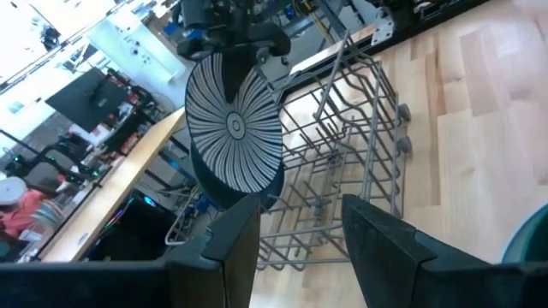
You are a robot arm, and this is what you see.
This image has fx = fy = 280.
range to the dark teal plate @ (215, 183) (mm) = 380
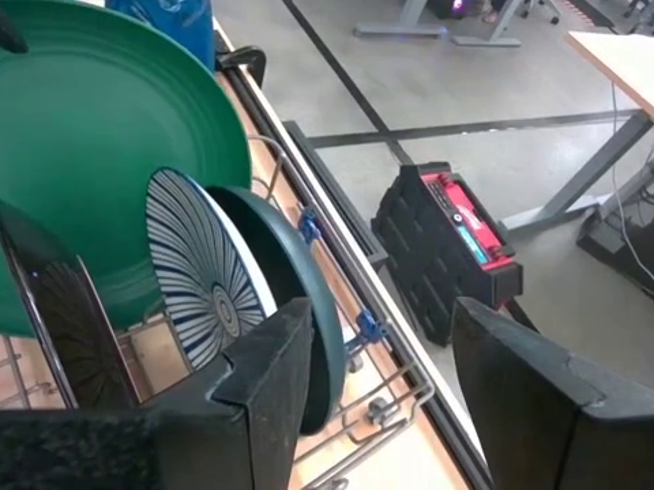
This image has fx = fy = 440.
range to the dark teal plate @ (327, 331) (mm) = 235
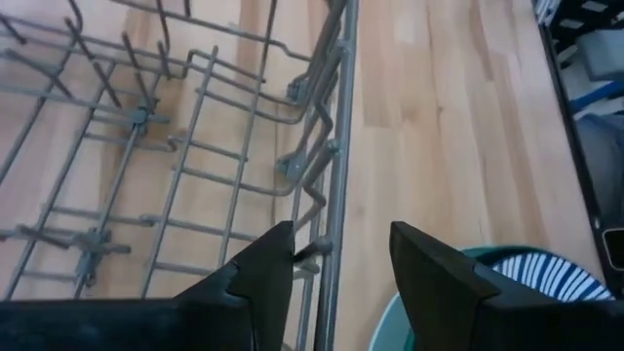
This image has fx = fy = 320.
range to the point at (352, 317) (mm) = 264
